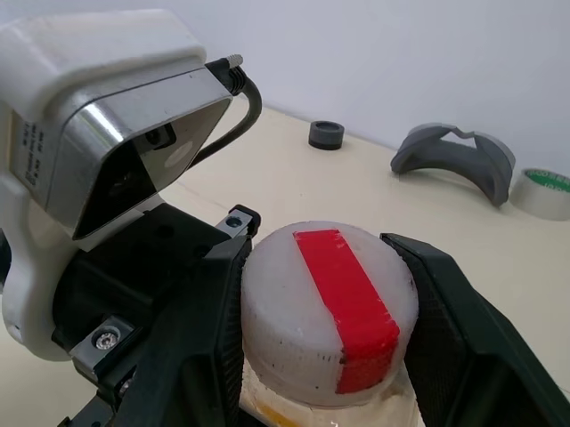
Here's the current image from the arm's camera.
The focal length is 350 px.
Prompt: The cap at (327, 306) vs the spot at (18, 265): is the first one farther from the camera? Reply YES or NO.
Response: NO

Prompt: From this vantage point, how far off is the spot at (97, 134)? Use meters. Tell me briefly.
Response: From the lens, the spot at (97, 134) is about 0.062 metres away.

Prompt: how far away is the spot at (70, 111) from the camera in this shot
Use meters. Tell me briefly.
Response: The distance between the lens and the spot at (70, 111) is 0.062 metres.

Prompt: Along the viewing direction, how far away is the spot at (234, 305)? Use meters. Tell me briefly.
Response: The z-distance from the camera to the spot at (234, 305) is 0.069 metres.

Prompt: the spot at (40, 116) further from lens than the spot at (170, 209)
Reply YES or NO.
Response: NO

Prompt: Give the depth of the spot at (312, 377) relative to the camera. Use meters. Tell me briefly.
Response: The estimated depth of the spot at (312, 377) from the camera is 0.066 metres.

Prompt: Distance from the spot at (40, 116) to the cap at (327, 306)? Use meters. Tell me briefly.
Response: distance from the cap at (327, 306) to the spot at (40, 116) is roughly 0.063 metres

